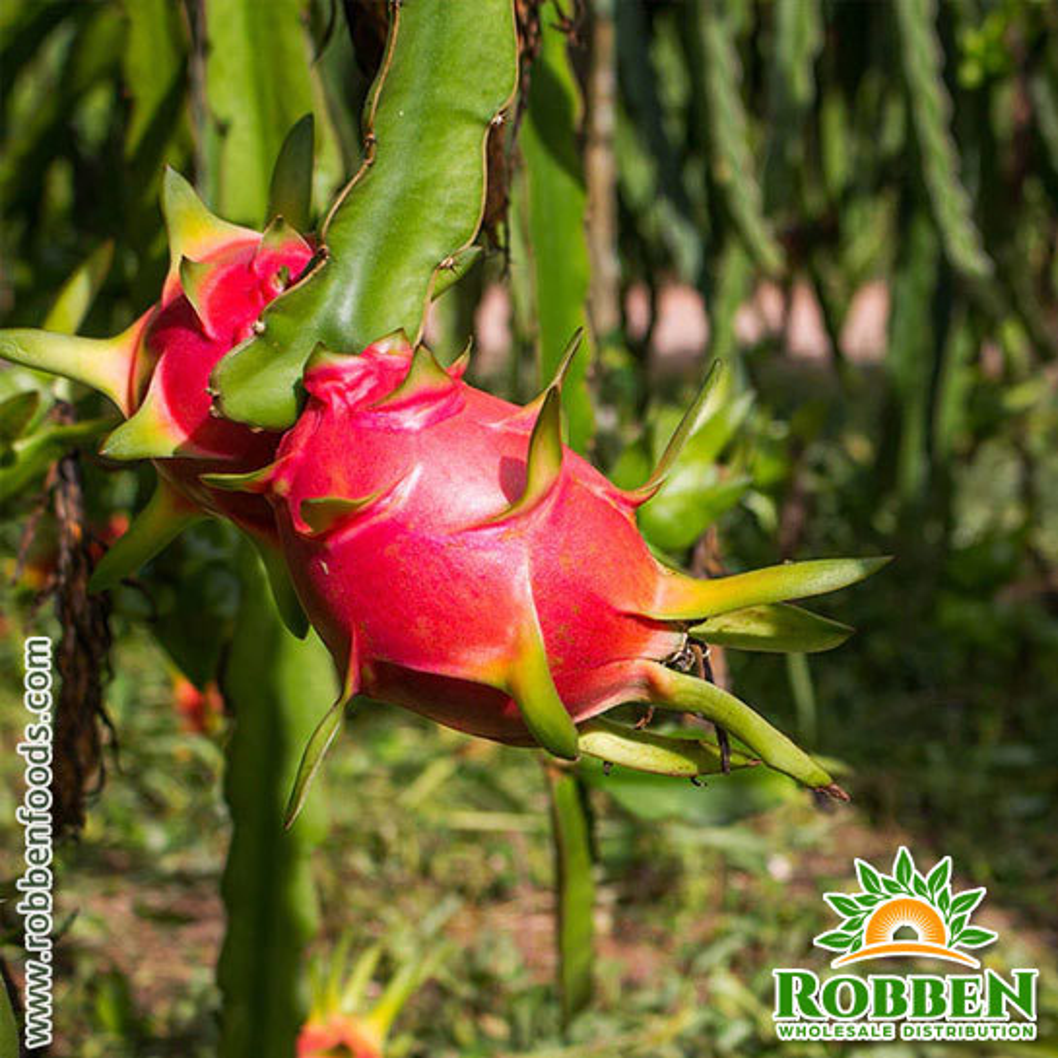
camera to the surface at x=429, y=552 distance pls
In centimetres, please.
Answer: 51 cm.
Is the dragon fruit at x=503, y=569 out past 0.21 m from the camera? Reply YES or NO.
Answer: YES.
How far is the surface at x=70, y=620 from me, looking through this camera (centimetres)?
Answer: 70 cm.
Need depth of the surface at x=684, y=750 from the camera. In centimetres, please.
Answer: 54 cm.
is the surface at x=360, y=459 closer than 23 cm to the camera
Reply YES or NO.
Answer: NO.
